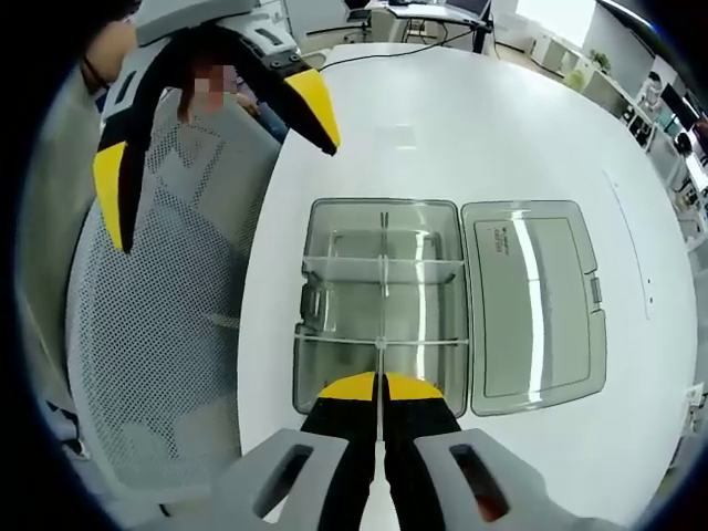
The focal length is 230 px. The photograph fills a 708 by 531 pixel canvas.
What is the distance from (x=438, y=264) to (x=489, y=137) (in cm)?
24.7

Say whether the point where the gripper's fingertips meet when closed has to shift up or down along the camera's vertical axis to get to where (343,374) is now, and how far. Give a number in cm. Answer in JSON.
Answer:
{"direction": "down", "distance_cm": 3.3}

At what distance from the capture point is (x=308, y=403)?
133 mm

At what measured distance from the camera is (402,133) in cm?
26.8

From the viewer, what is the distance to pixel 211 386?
17.4 centimetres

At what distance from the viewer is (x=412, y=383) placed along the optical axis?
0.093 metres

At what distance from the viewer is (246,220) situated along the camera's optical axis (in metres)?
0.242

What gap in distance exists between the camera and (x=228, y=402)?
18.2 centimetres

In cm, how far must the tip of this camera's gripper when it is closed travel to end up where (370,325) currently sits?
6.6

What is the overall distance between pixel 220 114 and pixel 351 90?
22.9 cm

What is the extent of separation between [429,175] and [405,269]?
132mm

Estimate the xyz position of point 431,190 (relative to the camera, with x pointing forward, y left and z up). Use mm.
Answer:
(235, -64, 84)

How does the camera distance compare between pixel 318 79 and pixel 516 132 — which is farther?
pixel 516 132

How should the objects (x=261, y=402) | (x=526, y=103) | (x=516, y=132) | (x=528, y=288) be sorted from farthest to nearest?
(x=526, y=103) → (x=516, y=132) → (x=261, y=402) → (x=528, y=288)

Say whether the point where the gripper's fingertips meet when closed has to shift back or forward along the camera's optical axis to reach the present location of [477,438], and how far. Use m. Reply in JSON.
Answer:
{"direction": "back", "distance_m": 0.077}

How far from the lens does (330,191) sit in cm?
24.0

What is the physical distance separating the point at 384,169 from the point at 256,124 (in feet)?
0.600

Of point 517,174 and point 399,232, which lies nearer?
point 399,232

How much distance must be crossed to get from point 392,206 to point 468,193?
0.109 meters

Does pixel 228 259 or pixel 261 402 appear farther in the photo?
pixel 228 259

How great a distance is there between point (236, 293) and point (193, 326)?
0.206 ft

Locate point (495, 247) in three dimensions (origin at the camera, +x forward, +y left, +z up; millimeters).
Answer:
(169, -99, 17)

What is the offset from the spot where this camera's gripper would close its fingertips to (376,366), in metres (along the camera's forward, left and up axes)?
(0.050, 0.008, -0.024)

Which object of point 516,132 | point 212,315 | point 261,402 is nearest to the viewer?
point 261,402

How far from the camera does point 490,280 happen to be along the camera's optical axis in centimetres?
16.3

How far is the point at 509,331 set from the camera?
0.480 ft

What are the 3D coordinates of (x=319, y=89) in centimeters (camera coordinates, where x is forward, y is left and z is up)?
(8.8, 2.6, 8.9)
